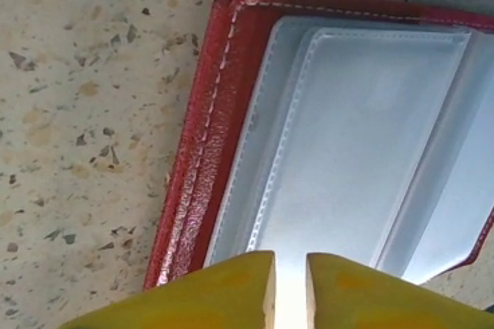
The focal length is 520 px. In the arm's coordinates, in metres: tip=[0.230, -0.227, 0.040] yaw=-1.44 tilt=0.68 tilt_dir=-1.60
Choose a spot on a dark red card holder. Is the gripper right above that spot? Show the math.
Dark red card holder: at (246, 11)
Spot straight below the gripper: (226, 211)
Offset right in the image: about 0.007 m
Offset up in the image: about 0.041 m
Image right, in the arm's axes = (cos(yaw), sin(yaw)) = (cos(-1.44), sin(-1.44)) = (0.130, -0.991)
Image up, in the arm's axes = (-sin(yaw), cos(yaw)) = (0.991, 0.130)
Move = offset right * image right + offset up * image up = 0.007 * (0.130, -0.991) + 0.041 * (0.991, 0.130) = (0.042, -0.002) m
New position = tip + move = (0.230, -0.227) + (0.042, -0.002) = (0.272, -0.229) m
Distance to move = sqrt(0.042^2 + (-0.002)^2) = 0.042 m
Lined up (within 0.02 m)? 0.042 >= 0.02, so no
